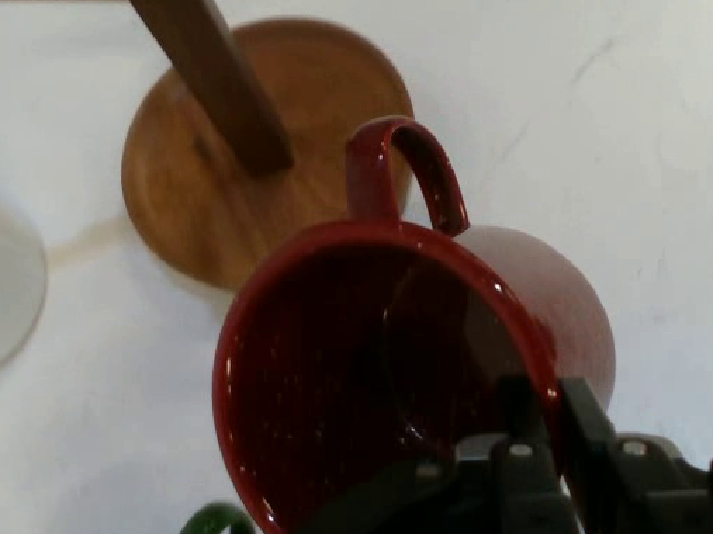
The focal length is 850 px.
How far is the spot at (41, 491) from me, looking through this camera (cm)? Number only.
39.3
Quick check: how far is the spot at (514, 41) from the spot at (626, 48) (cm)? Number only.
5.4
Does the spot at (26, 14) appear deeper in the image than the spot at (679, 215)? Reply YES or NO.
YES
Measure how far the spot at (692, 204) and the spot at (679, 215) are from each other. Report lengths in cm. Number only.
0.8
How far is the spot at (41, 491) located from the spot at (26, 14) (cm)? Number only.
27.3
What's the range from the camera to the spot at (692, 204) (cm)? Number only.
37.3
Could you estimate how far the spot at (384, 79) is from the camera (cm)? Number only.
42.2
What's the depth of the spot at (626, 48) in this frame (cm)? Number only.
41.0
